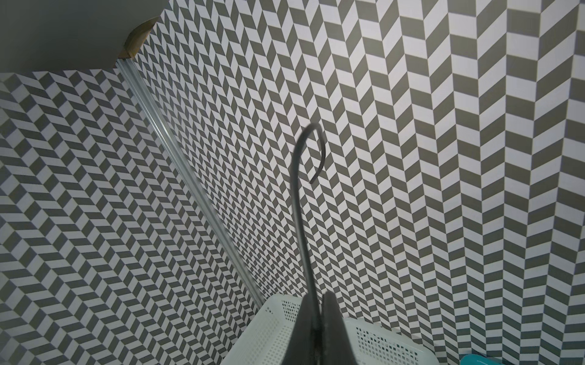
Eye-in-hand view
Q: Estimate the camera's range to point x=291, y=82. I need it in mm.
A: 365 mm.
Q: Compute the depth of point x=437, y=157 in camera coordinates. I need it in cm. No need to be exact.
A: 29 cm.
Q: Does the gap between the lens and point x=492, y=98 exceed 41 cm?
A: No.
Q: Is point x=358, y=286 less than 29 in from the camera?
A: Yes.
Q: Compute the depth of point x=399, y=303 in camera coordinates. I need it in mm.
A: 447 mm.
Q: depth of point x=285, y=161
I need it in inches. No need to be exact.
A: 18 in.
